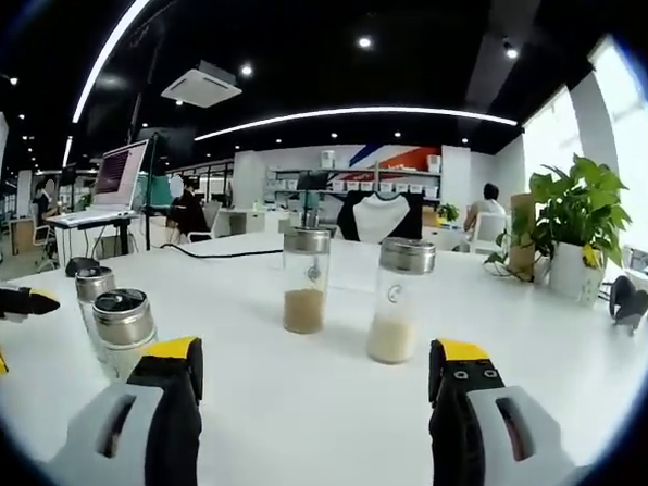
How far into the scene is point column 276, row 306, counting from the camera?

approximately 327 mm

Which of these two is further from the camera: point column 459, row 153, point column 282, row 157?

point column 282, row 157

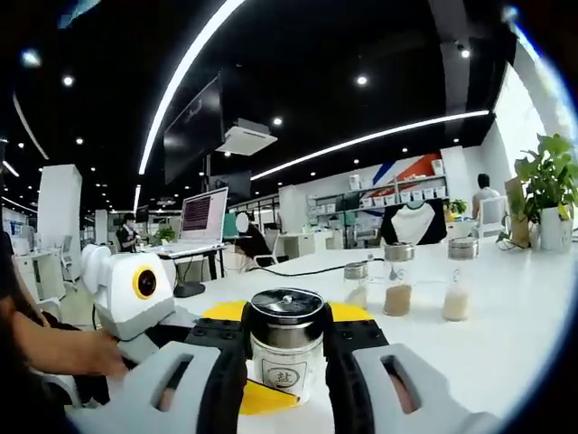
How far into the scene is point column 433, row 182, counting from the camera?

approximately 3678 mm

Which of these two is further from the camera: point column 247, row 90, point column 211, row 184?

point column 247, row 90

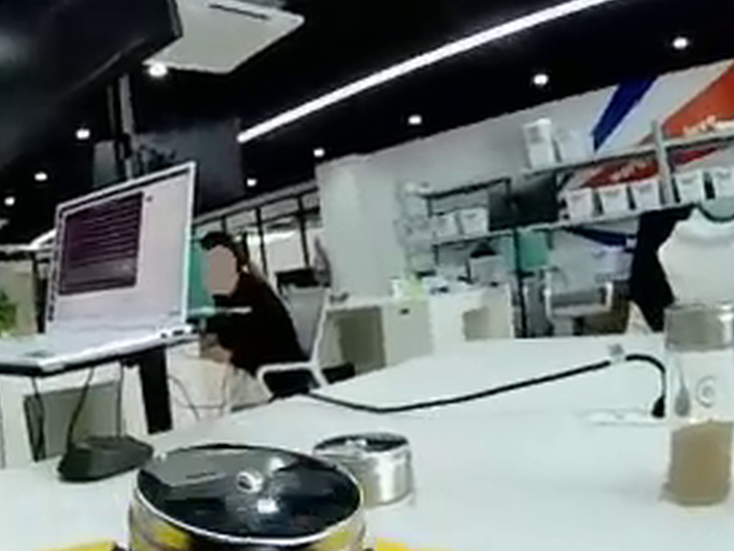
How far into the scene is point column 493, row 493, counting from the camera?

approximately 384 mm

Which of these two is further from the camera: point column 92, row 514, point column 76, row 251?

point column 76, row 251

